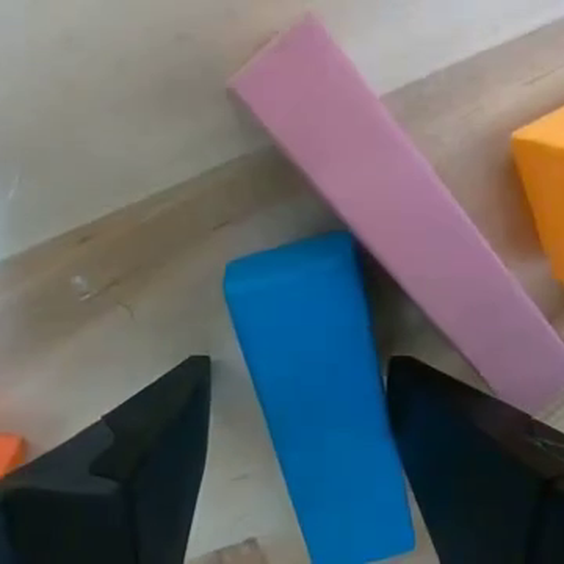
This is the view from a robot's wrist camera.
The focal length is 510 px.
Cropping slivers off the image's lower edge, which object is lost sooner, the pink bar at (400, 235) or the blue bar at (317, 394)?
[A] the pink bar [B] the blue bar
=> [B]
Pushing the pink bar at (400, 235) leftward: does that bring it nearer the image centre?
[A] yes [B] no
=> [A]
